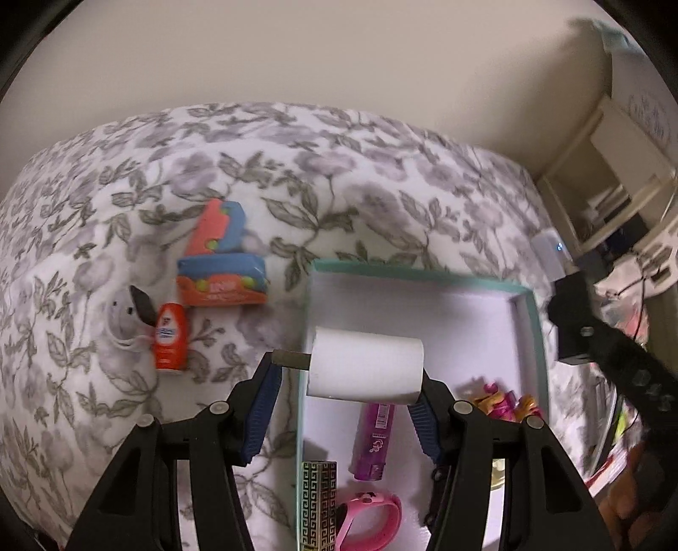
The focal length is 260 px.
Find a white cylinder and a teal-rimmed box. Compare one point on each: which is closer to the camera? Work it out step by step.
White cylinder: pixel (367, 368), depth ≈ 9.0 cm
Teal-rimmed box: pixel (535, 339), depth ≈ 20.9 cm
Depths: 9.0 < 20.9
Closer: white cylinder
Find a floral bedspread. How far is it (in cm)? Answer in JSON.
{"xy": [382, 178], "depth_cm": 28.3}
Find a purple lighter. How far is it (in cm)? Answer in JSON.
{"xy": [373, 443], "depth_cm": 16.1}
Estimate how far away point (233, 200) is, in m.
0.238
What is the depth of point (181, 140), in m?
0.269
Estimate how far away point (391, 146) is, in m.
0.317
